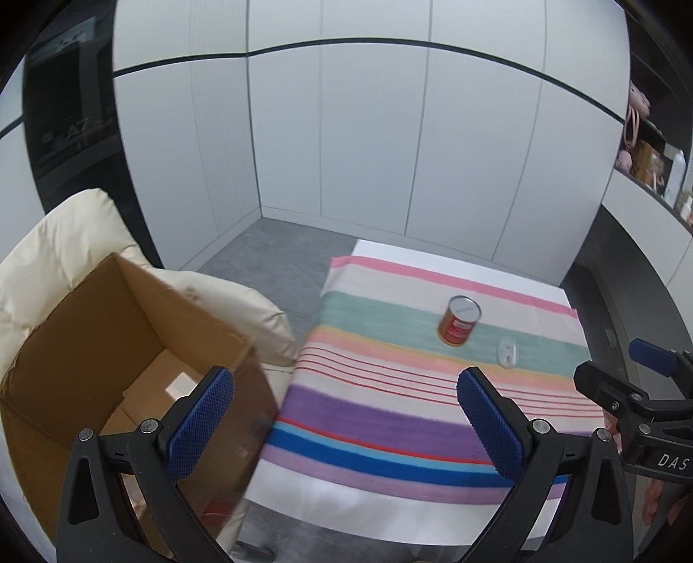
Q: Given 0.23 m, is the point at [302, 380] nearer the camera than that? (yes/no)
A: No.
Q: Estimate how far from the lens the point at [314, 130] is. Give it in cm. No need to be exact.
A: 111 cm.
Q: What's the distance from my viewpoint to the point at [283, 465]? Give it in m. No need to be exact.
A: 0.26 m.
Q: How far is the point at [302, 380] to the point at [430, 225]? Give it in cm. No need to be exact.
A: 110 cm.
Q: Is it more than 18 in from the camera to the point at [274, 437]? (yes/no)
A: No.
